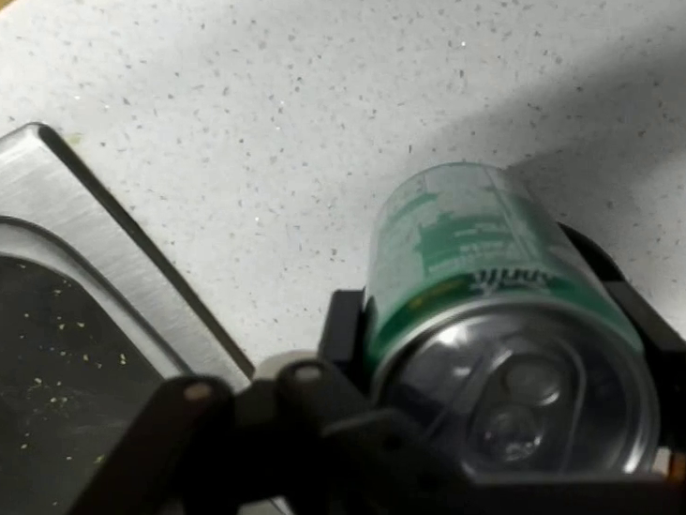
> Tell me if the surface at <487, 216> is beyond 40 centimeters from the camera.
No
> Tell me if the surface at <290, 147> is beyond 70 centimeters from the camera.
No
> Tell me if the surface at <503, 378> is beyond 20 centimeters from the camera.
No
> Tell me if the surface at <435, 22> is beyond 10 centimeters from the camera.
Yes
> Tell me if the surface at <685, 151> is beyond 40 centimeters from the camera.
No
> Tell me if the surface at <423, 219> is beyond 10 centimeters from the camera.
Yes
